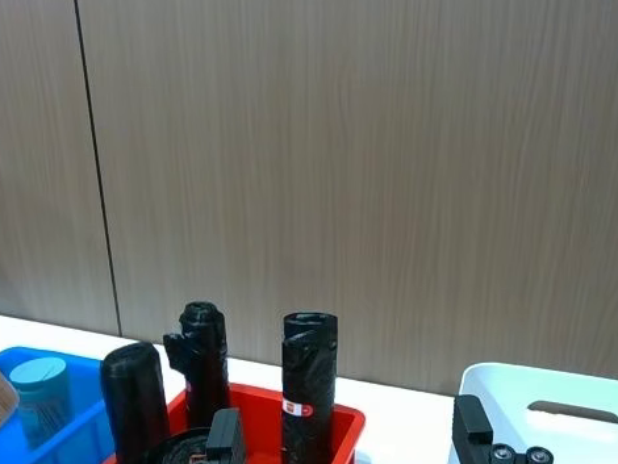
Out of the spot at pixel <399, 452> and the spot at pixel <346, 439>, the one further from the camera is the spot at pixel <399, 452>.
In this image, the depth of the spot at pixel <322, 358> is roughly 416 millimeters.
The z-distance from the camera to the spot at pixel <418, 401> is 595 millimeters.
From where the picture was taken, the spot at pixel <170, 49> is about 611 millimeters away.
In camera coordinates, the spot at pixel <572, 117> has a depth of 484 millimeters.
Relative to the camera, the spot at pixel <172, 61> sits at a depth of 615 millimeters.
